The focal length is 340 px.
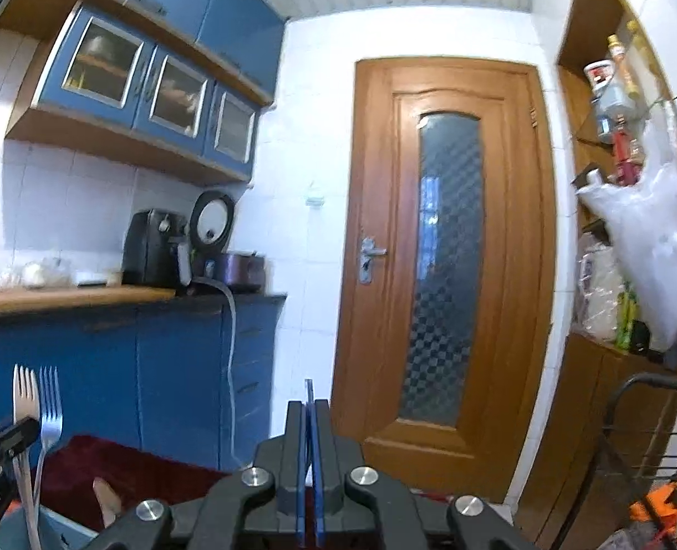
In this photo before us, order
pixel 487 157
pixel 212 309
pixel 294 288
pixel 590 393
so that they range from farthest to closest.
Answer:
pixel 294 288 → pixel 487 157 → pixel 212 309 → pixel 590 393

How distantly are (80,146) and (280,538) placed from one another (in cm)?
134.2

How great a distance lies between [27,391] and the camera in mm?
149

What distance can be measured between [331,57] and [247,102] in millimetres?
486

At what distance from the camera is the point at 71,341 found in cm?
57.5

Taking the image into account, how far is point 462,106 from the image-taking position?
126.5 centimetres

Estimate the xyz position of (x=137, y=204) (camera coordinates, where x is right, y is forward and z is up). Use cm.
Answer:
(-84.6, 126.1, 33.3)

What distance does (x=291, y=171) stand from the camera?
151.8cm

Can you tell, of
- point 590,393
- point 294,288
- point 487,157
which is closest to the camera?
point 590,393

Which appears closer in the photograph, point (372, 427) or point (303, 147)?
point (372, 427)

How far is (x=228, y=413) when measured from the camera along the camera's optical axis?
117.0cm

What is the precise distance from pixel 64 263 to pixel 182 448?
2.447 feet

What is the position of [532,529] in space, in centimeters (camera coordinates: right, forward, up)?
(67.6, 74.7, -79.1)

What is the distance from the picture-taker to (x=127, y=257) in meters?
1.05

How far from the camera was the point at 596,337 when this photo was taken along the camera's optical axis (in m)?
0.80

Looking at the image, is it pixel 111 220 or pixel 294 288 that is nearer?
pixel 111 220

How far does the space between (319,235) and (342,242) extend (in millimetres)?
107

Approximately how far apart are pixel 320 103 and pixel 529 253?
1126 millimetres

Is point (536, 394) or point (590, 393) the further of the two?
point (536, 394)

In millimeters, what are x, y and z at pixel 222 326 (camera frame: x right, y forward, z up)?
(-402, 1124, -173)

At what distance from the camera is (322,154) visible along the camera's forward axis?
4.832 ft

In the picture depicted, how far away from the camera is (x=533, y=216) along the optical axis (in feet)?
3.84

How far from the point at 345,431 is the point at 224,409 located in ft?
1.74
